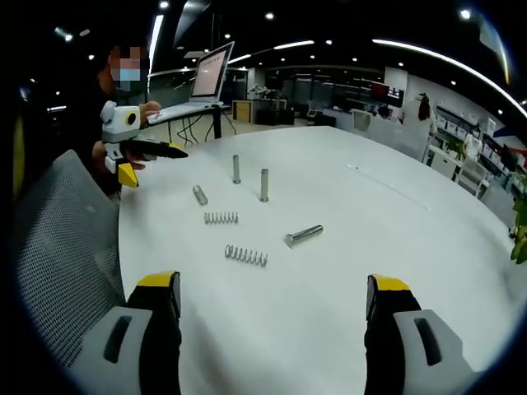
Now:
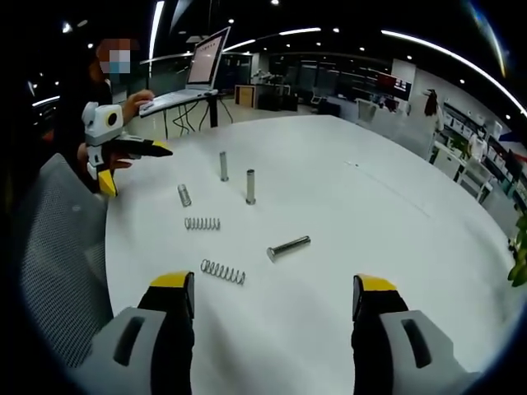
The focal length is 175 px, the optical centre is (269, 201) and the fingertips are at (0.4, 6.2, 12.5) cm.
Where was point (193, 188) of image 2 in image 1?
[207, 190]
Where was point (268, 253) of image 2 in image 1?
[285, 239]
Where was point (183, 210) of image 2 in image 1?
[199, 208]
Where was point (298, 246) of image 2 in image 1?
[312, 234]
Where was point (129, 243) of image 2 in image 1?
[146, 239]
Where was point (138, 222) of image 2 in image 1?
[154, 220]
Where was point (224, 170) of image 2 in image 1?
[236, 173]
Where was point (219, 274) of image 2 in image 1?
[243, 258]
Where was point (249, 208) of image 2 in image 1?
[263, 205]
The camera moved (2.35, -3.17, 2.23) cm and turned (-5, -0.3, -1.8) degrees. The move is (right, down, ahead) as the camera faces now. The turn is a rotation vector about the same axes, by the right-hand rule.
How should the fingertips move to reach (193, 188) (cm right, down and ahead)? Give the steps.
Match in image 1: (207, 190)
Lens distortion: too large to triangulate
Depth ≈ 30.8 cm
Right of the camera ≈ -14.5 cm
Down from the camera ≈ -2.4 cm
From the fingertips = (right, down, depth) − fingertips = (-14.5, -2.4, 30.8) − (0.4, 6.2, 12.5) = (-14.9, -8.6, 18.3) cm
Between the fingers? no
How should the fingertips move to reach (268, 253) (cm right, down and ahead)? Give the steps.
Match in image 1: (285, 239)
Lens distortion: small
Corrected for the turn = (285, 239) rotated by (5, 0.3, 1.8) degrees = (285, 224)
Shift in y = 224 − 253 = -29 px
Pixels from centre = 224 − 201 = 23 px
Depth = (focal length × move down − pixels from centre × move ahead) ÷ shift = (175 × (-3.17) − 23 × 2.23) ÷ (-29) = (-554.75 − 51.29) ÷ (-29) = -606.04 ÷ (-29) = 20.9 cm
Right of the camera ≈ -0.2 cm
Down from the camera ≈ 6.4 cm
From the fingertips = (right, down, depth) − fingertips = (-0.2, 6.4, 20.9) − (0.4, 6.2, 12.5) = (-0.6, 0.2, 8.4) cm
Between the fingers? no
